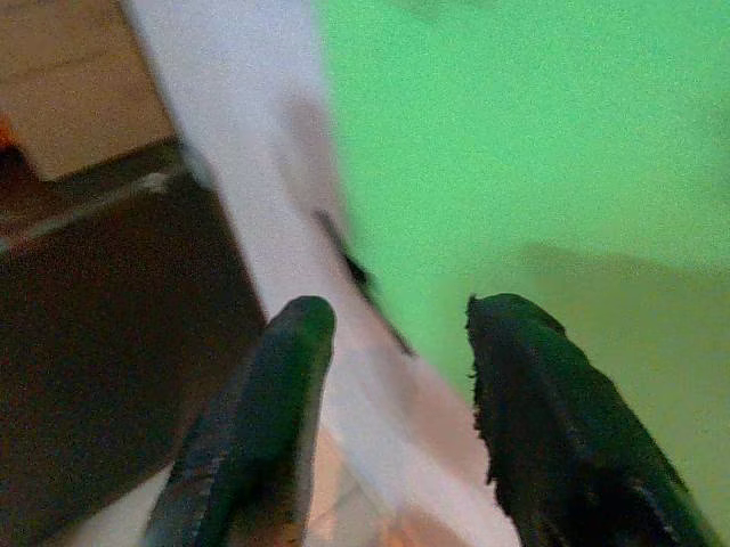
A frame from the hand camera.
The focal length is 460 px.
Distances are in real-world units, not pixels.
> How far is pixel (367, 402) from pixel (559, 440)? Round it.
43 centimetres
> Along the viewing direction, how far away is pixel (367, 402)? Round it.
47 centimetres
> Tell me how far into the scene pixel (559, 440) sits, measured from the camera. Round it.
6 centimetres
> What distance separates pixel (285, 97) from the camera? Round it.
27 centimetres
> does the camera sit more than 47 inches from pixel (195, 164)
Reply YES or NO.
NO
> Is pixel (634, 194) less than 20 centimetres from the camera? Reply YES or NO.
YES
